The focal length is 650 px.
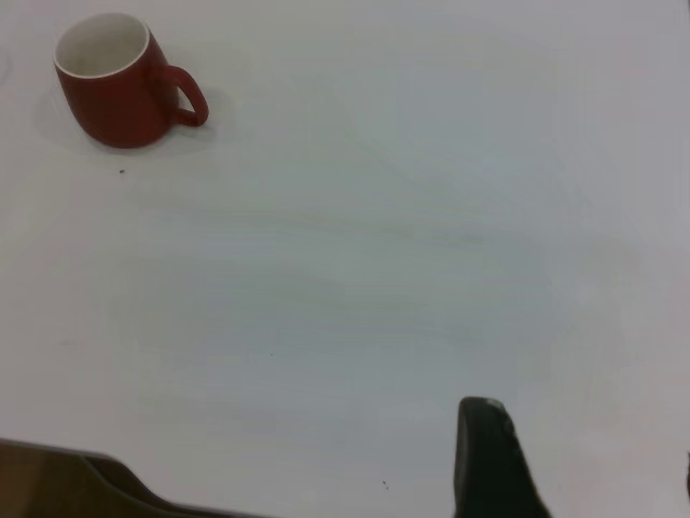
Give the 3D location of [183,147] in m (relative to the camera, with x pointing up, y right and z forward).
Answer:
(0.108, -0.143, 0.606)

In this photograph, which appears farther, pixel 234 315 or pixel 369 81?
pixel 369 81

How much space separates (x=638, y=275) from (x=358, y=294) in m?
0.222

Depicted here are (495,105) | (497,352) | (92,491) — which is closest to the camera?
(92,491)

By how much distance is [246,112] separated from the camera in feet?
2.046

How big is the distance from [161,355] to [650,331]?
37.2 centimetres

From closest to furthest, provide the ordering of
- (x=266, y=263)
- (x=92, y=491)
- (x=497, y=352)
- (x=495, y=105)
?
(x=92, y=491) → (x=497, y=352) → (x=266, y=263) → (x=495, y=105)

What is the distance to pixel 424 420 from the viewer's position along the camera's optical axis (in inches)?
18.63

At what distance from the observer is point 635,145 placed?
0.587 m

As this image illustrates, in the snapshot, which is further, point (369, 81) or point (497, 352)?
point (369, 81)

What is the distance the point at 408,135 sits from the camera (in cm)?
60.3

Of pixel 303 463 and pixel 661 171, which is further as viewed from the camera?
pixel 661 171

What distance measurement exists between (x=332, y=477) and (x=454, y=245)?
0.211m

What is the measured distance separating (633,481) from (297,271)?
0.287 m

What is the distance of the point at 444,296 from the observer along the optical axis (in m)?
0.521

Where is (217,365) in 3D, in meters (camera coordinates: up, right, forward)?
(-0.077, -0.093, 0.500)

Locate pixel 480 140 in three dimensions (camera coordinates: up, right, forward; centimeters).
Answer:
(11.2, 12.8, 59.6)

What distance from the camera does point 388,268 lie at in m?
0.536

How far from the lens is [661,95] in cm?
61.4

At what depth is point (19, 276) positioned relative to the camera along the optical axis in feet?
1.786

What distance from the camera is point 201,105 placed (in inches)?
22.85

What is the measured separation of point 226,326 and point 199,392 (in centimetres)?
5.5

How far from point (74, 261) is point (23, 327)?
2.60 inches
